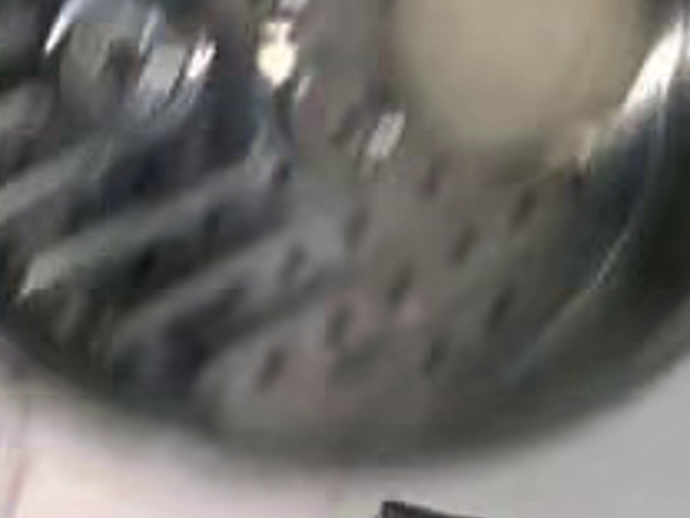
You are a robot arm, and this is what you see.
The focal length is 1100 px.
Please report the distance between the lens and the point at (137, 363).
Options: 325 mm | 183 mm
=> 325 mm
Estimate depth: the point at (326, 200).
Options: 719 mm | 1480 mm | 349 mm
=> 349 mm
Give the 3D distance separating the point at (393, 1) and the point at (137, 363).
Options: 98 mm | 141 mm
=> 141 mm
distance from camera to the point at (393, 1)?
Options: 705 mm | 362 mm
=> 362 mm
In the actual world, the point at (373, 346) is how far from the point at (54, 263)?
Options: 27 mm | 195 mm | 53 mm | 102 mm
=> 102 mm
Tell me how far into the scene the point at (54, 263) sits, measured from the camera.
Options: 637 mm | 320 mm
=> 320 mm
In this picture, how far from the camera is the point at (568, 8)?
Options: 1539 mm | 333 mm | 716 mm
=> 333 mm
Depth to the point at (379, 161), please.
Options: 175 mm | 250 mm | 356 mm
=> 356 mm
